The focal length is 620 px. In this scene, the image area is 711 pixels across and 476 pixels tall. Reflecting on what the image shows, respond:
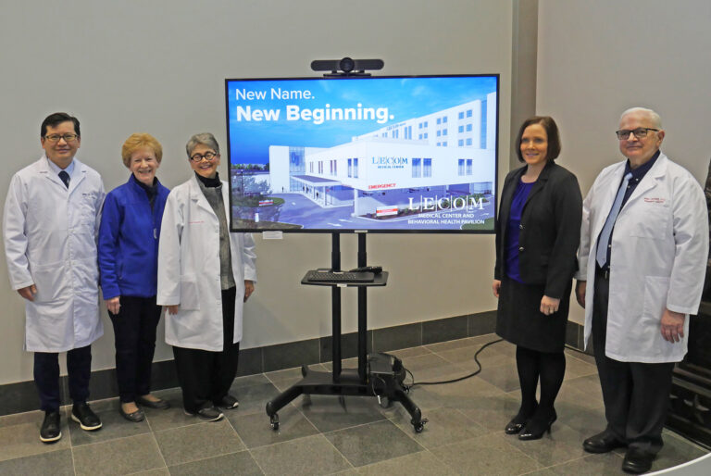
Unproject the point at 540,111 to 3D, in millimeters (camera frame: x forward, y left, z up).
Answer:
(4598, -1373, 939)

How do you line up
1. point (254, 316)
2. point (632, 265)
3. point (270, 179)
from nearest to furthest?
point (632, 265) < point (270, 179) < point (254, 316)

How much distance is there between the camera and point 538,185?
2871 millimetres

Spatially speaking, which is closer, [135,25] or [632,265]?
[632,265]

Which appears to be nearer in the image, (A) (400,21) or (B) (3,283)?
(B) (3,283)

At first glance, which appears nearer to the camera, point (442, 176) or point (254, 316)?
point (442, 176)

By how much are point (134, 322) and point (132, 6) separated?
173cm

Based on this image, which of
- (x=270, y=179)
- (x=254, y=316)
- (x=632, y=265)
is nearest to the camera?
(x=632, y=265)

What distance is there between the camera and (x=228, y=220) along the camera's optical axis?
10.8 ft

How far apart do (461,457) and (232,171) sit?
1.77 m

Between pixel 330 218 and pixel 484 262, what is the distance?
190 cm

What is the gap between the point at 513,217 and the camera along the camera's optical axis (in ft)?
9.75

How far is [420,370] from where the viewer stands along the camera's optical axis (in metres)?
3.98

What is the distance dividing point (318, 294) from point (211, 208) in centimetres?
112

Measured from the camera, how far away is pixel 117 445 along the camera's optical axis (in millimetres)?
2992

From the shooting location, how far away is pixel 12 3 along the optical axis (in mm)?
3137

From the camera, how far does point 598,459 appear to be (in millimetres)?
2814

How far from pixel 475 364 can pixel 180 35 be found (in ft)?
8.97

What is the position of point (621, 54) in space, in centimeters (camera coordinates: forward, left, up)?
(383, -165, 114)

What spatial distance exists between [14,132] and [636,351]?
3.19m

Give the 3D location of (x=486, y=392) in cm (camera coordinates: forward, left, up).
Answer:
(361, -77, -90)

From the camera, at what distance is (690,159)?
3.40 m

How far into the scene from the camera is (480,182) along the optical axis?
10.2 ft
